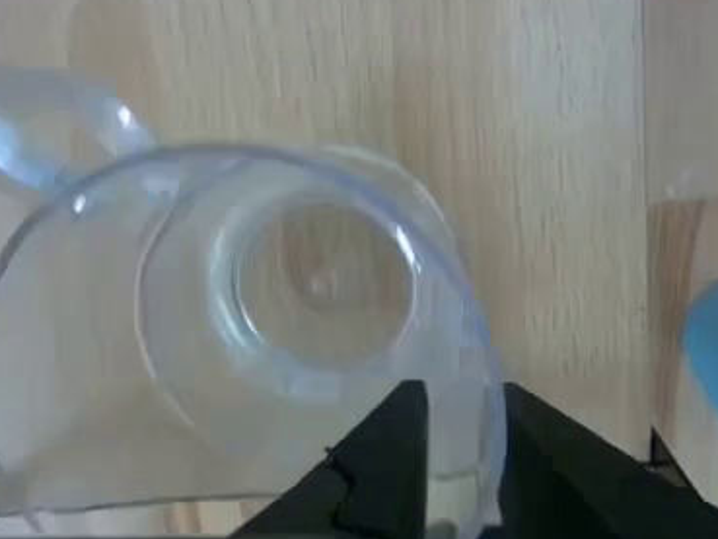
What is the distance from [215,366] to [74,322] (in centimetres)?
3.9

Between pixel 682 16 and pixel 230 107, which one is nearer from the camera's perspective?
pixel 230 107

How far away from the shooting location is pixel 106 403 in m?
0.177

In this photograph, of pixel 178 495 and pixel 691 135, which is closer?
pixel 178 495

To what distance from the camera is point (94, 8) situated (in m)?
0.153

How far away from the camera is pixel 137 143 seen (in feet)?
0.523

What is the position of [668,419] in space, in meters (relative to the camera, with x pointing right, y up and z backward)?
(0.161, -0.078, -0.314)

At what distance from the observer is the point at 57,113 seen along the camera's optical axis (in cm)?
16.0

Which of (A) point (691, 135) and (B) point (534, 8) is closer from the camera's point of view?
(B) point (534, 8)

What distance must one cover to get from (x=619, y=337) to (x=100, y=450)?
0.147 metres

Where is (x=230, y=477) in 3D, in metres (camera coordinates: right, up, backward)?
(-0.036, -0.059, -0.178)

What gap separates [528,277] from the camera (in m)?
0.158

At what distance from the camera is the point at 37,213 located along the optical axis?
0.535ft

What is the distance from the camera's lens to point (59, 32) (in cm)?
15.5

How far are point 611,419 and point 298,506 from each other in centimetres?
12.7

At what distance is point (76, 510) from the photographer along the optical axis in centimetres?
18.7

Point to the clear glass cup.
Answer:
[232, 359]

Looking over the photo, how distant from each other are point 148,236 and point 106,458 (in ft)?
0.221
